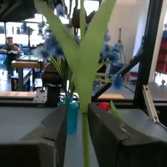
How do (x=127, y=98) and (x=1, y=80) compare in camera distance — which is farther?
(x=1, y=80)

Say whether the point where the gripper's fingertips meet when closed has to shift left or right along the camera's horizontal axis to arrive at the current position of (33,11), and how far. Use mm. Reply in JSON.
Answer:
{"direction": "left", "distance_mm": 120}

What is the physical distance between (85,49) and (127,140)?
2.91 inches

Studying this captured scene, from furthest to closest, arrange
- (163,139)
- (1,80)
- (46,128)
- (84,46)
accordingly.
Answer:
1. (1,80)
2. (163,139)
3. (84,46)
4. (46,128)

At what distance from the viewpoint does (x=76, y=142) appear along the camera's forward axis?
1.314 ft

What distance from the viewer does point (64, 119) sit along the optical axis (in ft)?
0.26

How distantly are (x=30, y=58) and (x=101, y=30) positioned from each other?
2.05 metres

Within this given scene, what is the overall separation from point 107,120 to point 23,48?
4.07m

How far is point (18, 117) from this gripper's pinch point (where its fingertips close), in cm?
44.9

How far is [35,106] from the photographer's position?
58.3 cm

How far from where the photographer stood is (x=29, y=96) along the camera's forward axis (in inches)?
25.61

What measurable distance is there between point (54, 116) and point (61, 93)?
541 mm

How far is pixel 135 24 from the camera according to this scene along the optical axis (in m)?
4.63

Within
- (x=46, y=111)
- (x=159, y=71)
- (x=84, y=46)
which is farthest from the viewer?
(x=159, y=71)

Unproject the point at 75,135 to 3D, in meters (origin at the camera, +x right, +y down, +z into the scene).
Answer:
(-0.024, 0.150, 0.430)

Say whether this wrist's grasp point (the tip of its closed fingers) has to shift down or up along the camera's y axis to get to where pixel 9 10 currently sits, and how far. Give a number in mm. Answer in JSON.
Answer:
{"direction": "up", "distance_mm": 206}

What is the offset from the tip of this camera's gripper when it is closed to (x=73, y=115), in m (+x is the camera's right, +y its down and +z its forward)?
(-0.026, 0.072, 0.324)

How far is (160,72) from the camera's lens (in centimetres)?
480.5

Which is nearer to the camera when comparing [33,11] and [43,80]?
[33,11]

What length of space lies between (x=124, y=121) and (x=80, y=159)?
248 millimetres

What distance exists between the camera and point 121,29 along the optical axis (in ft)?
15.29

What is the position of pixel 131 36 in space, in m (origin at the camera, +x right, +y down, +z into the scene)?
(1.404, -1.402, 4.703)

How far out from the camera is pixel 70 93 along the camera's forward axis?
0.42 meters

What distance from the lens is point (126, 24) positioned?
4.62 metres

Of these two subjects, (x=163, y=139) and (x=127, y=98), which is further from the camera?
(x=127, y=98)

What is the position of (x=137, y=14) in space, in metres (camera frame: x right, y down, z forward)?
(1.517, -1.996, 4.558)

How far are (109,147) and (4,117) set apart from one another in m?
0.51
